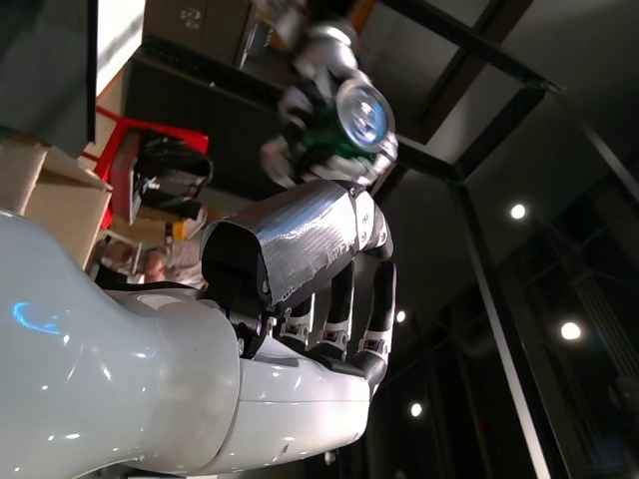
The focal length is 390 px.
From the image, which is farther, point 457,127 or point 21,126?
point 457,127

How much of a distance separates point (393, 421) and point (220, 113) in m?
3.931

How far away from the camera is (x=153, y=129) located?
178.8cm

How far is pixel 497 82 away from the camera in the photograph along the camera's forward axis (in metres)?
2.689

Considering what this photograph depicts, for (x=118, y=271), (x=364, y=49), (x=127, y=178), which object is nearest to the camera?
(x=127, y=178)

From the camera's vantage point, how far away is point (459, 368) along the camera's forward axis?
423.8 centimetres

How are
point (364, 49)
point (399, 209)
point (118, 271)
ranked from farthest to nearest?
point (399, 209)
point (364, 49)
point (118, 271)

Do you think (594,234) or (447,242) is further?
(447,242)

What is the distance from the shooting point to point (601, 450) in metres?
2.765

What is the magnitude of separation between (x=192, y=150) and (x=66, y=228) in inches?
56.67

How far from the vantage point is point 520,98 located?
0.807 meters

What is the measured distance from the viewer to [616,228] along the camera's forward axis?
3074 mm

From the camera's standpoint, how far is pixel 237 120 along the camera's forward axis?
322.4 centimetres

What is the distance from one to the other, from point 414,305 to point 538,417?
4.354m

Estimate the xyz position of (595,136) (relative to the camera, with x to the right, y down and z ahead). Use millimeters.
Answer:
(449, -176, 642)

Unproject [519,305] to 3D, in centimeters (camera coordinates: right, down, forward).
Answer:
(189.6, 61.2, 377.4)

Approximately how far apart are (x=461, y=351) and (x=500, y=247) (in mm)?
1200

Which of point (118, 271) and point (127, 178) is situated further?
point (118, 271)

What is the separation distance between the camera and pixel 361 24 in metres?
2.628

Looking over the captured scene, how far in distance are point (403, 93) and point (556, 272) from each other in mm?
2079

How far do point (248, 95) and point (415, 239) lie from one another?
3.336m

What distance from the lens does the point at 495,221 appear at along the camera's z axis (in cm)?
387.9

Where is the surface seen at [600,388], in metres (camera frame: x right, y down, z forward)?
(2.043, 1.078, 2.867)
